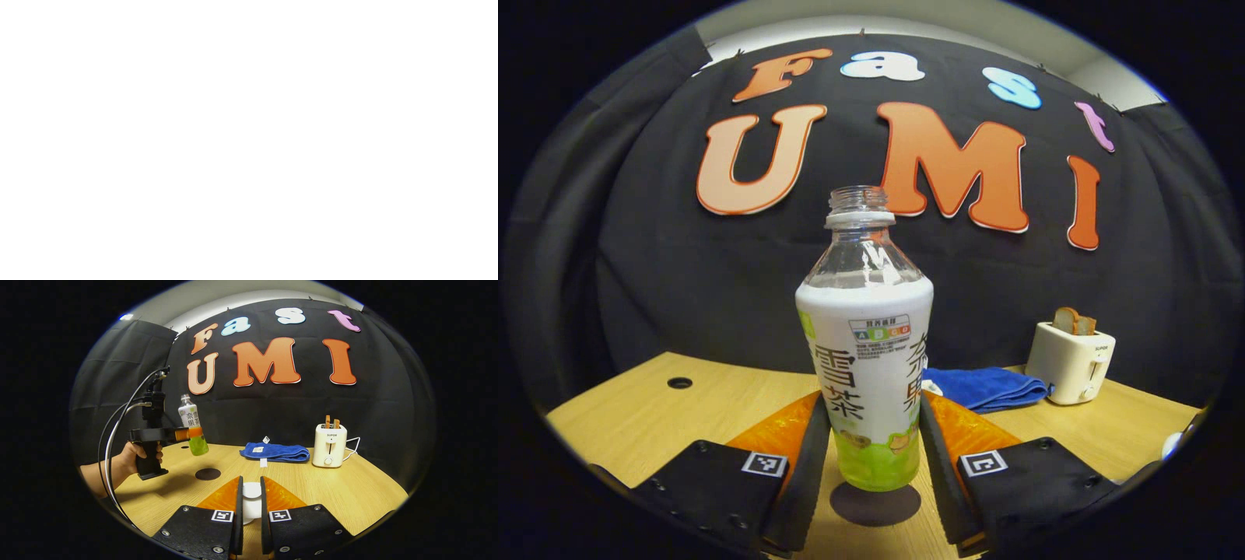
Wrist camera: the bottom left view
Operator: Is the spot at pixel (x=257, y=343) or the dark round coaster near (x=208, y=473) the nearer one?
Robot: dark round coaster near (x=208, y=473)
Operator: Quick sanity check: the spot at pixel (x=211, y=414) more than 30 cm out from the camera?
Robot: Yes.
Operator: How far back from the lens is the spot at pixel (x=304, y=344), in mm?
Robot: 475
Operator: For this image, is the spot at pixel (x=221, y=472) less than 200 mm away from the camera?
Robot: No.
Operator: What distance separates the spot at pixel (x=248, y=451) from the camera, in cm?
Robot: 58.2
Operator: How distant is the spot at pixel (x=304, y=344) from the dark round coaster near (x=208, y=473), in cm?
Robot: 79.5
